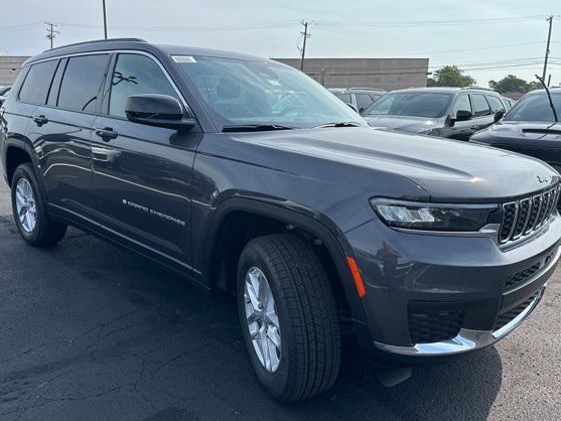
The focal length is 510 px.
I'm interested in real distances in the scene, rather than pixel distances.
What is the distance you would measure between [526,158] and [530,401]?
4.55ft

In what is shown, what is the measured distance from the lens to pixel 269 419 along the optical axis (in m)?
2.60

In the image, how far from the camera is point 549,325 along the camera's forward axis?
369cm

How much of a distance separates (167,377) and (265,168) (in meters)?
1.35

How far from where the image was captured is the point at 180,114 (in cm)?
297

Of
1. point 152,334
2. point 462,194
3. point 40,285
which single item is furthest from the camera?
point 40,285

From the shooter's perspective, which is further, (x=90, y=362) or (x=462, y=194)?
(x=90, y=362)

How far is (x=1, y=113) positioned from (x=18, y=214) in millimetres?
1151

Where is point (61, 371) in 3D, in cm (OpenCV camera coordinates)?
(-128, 94, 297)

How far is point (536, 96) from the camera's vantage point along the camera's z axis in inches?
298

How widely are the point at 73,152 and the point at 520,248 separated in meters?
3.37

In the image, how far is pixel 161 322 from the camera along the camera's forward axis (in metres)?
3.61

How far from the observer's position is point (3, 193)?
25.5 ft

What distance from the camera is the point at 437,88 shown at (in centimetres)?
977

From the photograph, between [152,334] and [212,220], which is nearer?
[212,220]

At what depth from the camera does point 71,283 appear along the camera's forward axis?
167 inches

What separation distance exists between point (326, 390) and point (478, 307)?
3.00 ft

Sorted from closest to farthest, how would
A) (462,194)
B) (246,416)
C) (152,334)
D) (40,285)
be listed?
(462,194) < (246,416) < (152,334) < (40,285)

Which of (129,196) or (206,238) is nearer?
(206,238)

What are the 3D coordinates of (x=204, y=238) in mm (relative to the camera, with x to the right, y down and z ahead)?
(-443, 162, 2977)

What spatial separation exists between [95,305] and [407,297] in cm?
260

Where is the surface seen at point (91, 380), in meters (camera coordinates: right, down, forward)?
(-1.08, 0.97, 2.89)

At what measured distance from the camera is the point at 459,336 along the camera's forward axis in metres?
2.31
